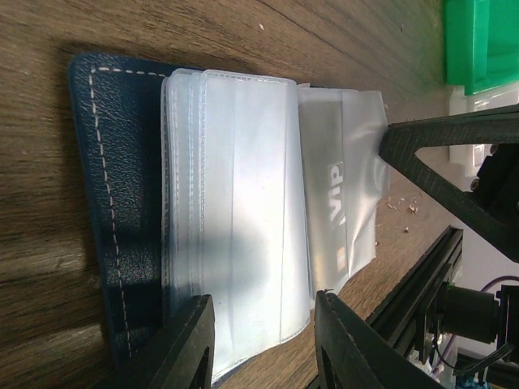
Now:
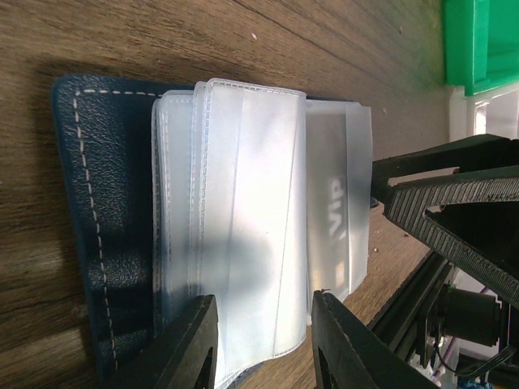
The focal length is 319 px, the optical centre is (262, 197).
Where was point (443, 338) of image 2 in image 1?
[441, 335]
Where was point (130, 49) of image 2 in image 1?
[146, 33]
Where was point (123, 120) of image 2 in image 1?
[139, 99]
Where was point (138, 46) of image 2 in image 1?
[152, 30]
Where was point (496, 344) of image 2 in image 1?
[494, 340]
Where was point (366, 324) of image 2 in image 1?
[366, 318]
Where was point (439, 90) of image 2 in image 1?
[439, 89]
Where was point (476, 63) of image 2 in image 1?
[476, 63]
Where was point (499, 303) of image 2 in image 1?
[498, 300]
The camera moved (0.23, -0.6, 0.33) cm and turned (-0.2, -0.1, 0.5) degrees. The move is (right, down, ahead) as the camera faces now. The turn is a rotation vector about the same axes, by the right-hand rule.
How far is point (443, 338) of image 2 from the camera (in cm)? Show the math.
In image 1: (441, 335)
Lens distortion: small
Corrected for the turn = (441, 335) rotated by (0.2, 0.1, -0.5) degrees = (443, 332)
Disparity in y = 332 - 338 = -6 px, too small to triangulate
Estimated depth ≈ 42.8 cm
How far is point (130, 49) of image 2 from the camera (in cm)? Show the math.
In image 1: (146, 33)
Lens distortion: small
Corrected for the turn = (146, 33) rotated by (0.2, 0.1, -0.5) degrees = (145, 33)
Disparity in y = 33 - 49 = -16 px
Pixels from centre = 33 - 197 = -164 px
Depth = (focal length × move down - pixels from centre × move ahead) / disparity = (319 × (-0.6) - (-164) × 0.33) / (-16) = (-191.4 - (-54.12)) / (-16) = -137.28 / (-16) = 8.6 cm
